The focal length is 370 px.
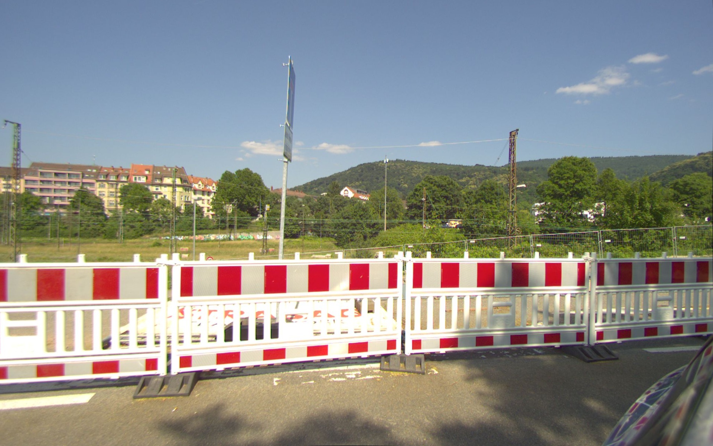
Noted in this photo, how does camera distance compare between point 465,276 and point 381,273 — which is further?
point 381,273

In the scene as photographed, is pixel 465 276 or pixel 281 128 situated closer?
pixel 281 128

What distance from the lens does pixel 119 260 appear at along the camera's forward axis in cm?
5885

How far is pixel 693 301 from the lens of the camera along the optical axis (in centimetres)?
670

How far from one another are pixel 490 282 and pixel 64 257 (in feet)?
228

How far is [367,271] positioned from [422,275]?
15.0 ft

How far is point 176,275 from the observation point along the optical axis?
27544mm

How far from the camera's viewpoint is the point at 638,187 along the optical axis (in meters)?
23.9

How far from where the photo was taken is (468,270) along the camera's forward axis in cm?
2345

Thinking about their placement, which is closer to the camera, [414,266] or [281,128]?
[281,128]

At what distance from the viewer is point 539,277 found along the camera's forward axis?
1858cm

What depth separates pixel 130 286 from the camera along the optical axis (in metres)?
27.1

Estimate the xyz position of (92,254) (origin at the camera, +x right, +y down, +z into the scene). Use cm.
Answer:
(-4526, 601, 6432)

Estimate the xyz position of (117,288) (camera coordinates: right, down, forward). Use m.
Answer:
(-17.19, 4.96, 27.06)

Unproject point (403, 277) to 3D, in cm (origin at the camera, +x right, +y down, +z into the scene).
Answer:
(294, 320, 2086)

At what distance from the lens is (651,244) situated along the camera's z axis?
23.5 meters

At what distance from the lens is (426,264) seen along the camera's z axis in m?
25.1

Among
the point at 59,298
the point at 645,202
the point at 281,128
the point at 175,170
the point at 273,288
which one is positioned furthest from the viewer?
the point at 175,170

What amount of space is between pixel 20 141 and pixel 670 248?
54.7 metres

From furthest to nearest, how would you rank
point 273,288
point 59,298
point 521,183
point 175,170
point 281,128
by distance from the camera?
point 175,170
point 521,183
point 59,298
point 273,288
point 281,128

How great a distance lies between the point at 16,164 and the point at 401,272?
3860 centimetres

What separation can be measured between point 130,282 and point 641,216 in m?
35.8

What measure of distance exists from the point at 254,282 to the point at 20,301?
53.0 feet
